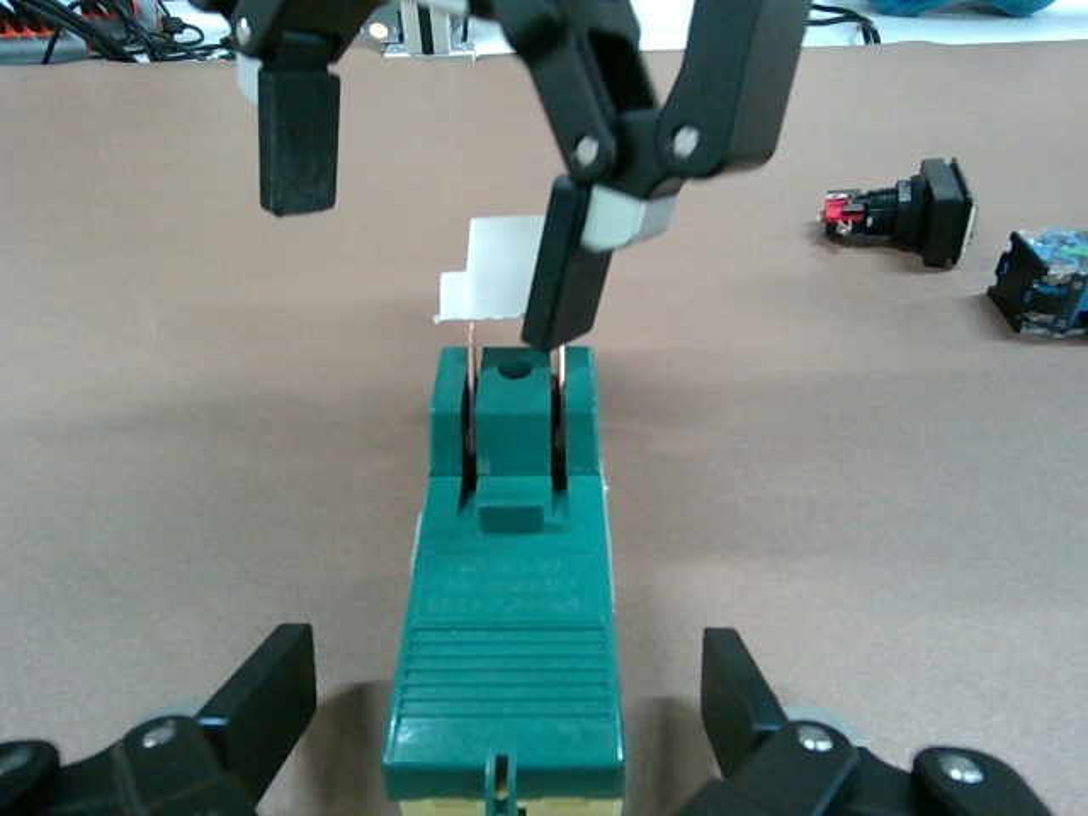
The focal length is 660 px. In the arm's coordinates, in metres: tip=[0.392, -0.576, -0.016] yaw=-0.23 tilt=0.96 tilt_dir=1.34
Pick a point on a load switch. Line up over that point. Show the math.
Load switch: pixel (510, 578)
Where the gripper would land: (507, 664)
Offset right in the picture ≈ 0.003 m
Offset up in the picture ≈ 0.002 m
Picture right, in the arm's axes = (cos(yaw), sin(yaw)) = (cos(-0.23), sin(-0.23)) = (0.974, -0.228)
Picture up, in the arm's axes = (-sin(yaw), cos(yaw)) = (0.228, 0.974)
Move = offset right × picture right + offset up × picture up = 0.003 × (0.974, -0.228) + 0.002 × (0.228, 0.974) = (0.003, 0.001) m
Goal = tip + move = (0.392, -0.576) + (0.003, 0.001) = (0.395, -0.575) m
Length of the move = √(0.003² + 0.001²) = 0.003 m
Lined up before the move (within 0.02 m)? 0.003 < 0.02, so yes
